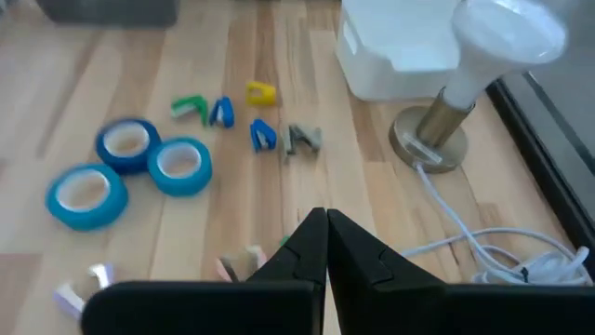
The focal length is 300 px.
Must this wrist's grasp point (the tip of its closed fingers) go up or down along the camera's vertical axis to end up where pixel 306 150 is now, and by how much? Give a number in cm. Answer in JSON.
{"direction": "up", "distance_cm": 4.1}

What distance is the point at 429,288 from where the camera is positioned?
0.125 feet

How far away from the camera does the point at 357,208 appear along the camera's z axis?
1.084 ft

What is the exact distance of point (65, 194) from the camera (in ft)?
0.909

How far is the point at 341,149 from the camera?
0.373 meters

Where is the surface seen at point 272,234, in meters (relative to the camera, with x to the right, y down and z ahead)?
(-0.025, 0.066, 0.303)

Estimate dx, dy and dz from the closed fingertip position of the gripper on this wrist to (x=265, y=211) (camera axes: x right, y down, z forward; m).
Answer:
(-0.044, 0.026, 0.207)

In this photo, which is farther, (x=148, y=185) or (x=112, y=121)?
(x=112, y=121)

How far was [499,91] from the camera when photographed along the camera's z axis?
0.444 metres

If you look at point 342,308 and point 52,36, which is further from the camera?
point 52,36

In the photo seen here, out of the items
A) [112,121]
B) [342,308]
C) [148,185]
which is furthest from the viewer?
[112,121]

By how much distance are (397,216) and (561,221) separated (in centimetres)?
19.7

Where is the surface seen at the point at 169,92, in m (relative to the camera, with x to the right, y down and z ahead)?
(-0.167, -0.100, 0.391)

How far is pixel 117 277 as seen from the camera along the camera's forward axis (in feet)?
0.870

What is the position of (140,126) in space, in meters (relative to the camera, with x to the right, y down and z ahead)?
(-0.171, -0.047, 0.327)

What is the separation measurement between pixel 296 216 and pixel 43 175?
0.867 feet

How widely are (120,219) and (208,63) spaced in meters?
0.246

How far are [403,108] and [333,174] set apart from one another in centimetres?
15.9

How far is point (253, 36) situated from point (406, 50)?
0.768ft

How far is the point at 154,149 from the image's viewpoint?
31.2cm

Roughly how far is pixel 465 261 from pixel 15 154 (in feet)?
1.593

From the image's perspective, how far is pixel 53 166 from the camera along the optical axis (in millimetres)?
316

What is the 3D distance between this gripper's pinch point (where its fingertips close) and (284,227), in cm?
20.6

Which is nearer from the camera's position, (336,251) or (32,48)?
(336,251)

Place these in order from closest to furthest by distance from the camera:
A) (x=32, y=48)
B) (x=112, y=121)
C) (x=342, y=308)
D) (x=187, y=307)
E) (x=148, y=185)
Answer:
(x=187, y=307) → (x=342, y=308) → (x=148, y=185) → (x=112, y=121) → (x=32, y=48)

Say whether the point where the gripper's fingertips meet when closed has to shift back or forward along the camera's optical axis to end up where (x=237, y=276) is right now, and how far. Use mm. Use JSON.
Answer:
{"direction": "forward", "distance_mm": 168}

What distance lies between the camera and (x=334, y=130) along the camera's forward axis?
388mm
